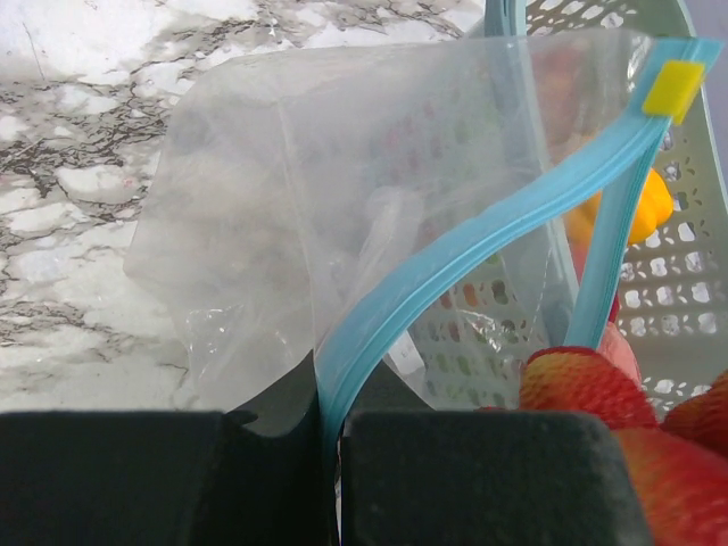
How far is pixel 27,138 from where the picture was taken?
9.2 in
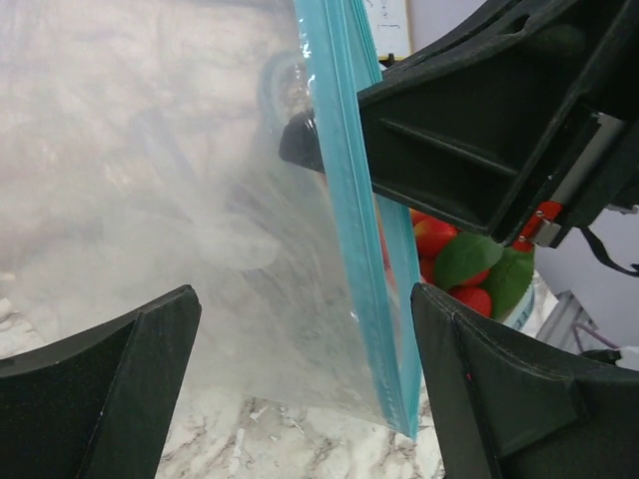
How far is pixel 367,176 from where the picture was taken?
4.9 in
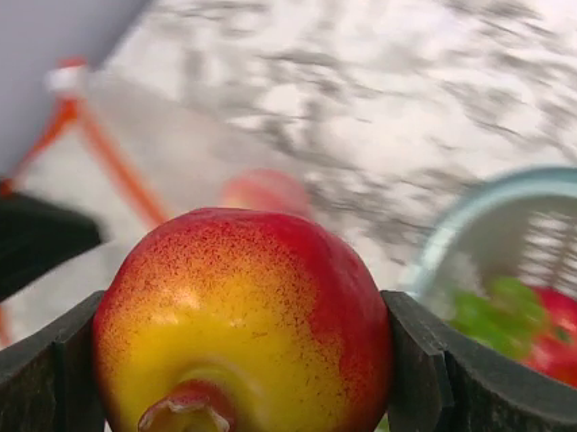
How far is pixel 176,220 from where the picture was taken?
4.7 in
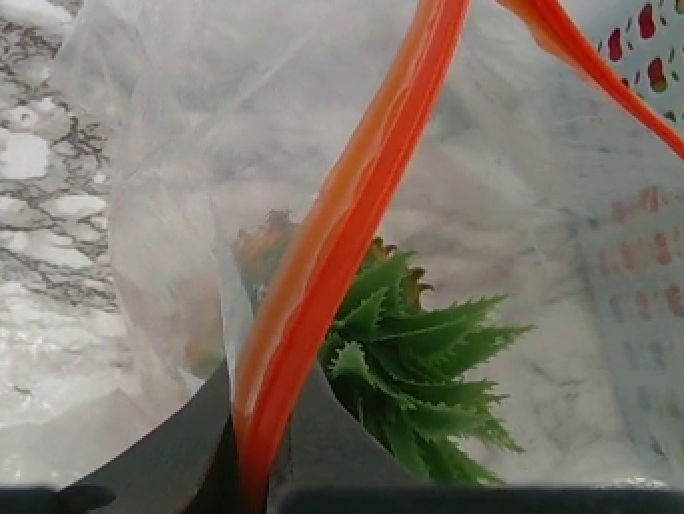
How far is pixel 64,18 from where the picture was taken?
13.6 in
